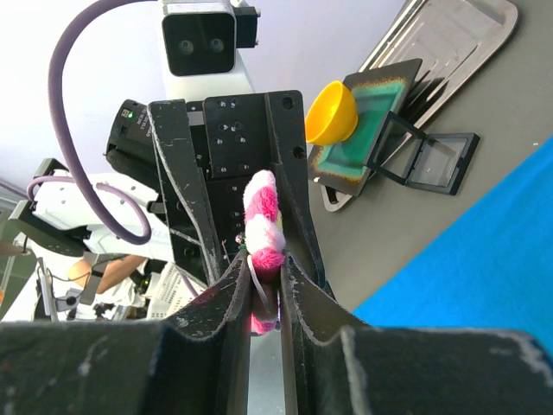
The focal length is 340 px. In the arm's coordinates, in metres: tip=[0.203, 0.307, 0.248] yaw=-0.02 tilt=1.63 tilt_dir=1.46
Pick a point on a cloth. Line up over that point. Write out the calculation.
Cloth: pixel (485, 276)
Going straight down, the gripper lands at: (551, 367)
Offset right in the image ~ -0.009 m
Offset up in the image ~ 0.082 m
Image right, in the arm's axes = (cos(yaw), sin(yaw)) = (cos(-0.02), sin(-0.02)) = (1.000, -0.020)
Image up, in the arm's axes = (-sin(yaw), cos(yaw)) = (0.020, 1.000)
Move = offset right * image right + offset up * image up = -0.009 * (1.000, -0.020) + 0.082 * (0.020, 1.000) = (-0.007, 0.082) m
Goal = tip + move = (0.203, 0.307) + (-0.007, 0.082) = (0.196, 0.389) m
Length of the move = sqrt((-0.007)**2 + 0.082**2) = 0.082 m
Lined up to begin with (within 0.02 m)? 0.082 >= 0.02, so no
